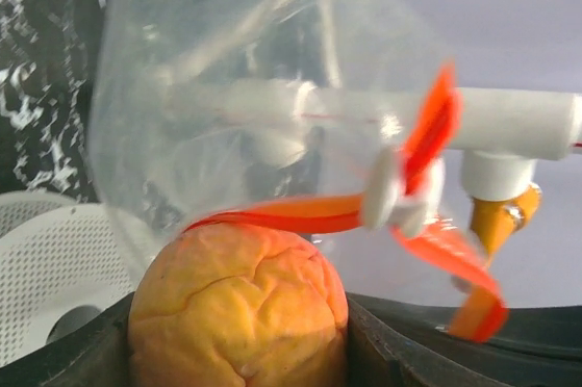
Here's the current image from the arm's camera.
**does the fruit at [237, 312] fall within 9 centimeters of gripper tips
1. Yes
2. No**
1

